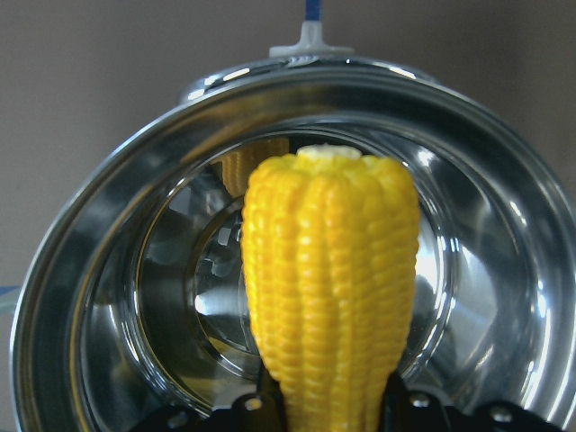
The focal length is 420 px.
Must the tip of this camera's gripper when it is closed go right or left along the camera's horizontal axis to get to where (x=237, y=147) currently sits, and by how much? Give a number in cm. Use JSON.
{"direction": "left", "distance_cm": 3.4}

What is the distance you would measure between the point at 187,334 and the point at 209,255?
0.163 ft

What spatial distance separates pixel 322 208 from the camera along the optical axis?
0.104 m

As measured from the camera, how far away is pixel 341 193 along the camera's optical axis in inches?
4.12

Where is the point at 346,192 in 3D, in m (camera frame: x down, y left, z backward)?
(-0.006, -0.014, -0.105)

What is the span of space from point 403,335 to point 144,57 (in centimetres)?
22.9

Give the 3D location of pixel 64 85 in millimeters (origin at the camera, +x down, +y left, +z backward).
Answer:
(-80, 140, -256)

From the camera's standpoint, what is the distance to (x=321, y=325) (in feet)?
0.363

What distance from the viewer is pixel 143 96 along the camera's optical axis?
0.866 feet

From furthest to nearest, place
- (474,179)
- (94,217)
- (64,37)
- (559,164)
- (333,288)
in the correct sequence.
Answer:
(559,164), (64,37), (474,179), (94,217), (333,288)

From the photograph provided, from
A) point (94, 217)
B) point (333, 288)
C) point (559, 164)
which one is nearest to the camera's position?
point (333, 288)

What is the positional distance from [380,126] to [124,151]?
0.092m

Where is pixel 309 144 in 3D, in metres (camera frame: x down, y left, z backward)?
(-0.031, -0.008, -0.185)

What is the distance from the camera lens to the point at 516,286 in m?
0.205

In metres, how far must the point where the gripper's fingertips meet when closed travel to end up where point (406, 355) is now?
0.101

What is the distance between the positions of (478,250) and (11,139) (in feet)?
0.932

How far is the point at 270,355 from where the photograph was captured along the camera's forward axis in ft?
0.396

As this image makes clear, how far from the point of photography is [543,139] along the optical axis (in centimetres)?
31.1

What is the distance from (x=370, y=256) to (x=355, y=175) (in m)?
0.021

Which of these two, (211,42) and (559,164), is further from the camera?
(559,164)

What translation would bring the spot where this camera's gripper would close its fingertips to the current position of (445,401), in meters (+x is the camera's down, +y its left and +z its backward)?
(-0.005, -0.032, 0.041)

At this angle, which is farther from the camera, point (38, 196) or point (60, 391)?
point (38, 196)

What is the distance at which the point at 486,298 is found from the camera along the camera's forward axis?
0.225 metres

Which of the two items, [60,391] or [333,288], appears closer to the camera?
[333,288]

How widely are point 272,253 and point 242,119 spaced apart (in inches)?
2.54

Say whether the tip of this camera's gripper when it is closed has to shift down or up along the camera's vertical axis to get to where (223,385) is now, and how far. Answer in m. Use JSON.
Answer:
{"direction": "down", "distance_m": 0.041}

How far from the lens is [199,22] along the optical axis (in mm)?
260
